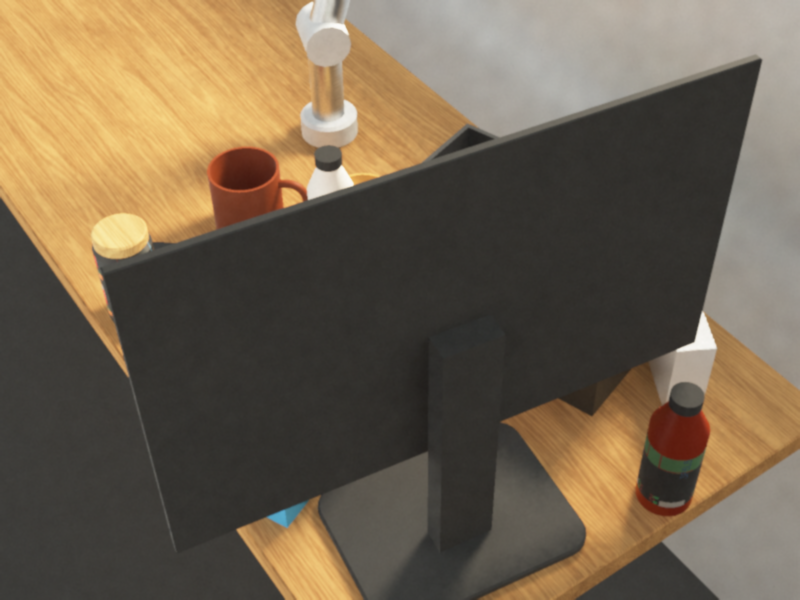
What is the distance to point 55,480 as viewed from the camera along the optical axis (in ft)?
6.844

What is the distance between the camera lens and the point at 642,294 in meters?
1.039

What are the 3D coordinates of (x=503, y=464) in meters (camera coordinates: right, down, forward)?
(0.102, 0.162, 1.186)

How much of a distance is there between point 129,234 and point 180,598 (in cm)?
85.9

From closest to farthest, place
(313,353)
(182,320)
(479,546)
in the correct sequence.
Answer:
(182,320) < (313,353) < (479,546)

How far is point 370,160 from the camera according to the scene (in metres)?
1.538

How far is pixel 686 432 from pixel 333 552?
345 millimetres

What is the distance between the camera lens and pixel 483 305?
947mm

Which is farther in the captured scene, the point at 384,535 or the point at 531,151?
the point at 384,535

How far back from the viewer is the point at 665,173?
3.094 feet

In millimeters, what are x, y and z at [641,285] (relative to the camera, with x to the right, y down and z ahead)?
(207, -12, 1029)

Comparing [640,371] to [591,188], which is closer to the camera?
[591,188]

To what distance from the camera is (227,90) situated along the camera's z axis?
5.412 feet

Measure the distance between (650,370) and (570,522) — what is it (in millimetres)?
225

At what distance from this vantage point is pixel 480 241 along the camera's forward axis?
0.895 metres

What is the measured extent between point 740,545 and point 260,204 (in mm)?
915

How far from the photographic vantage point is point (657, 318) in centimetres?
107.4
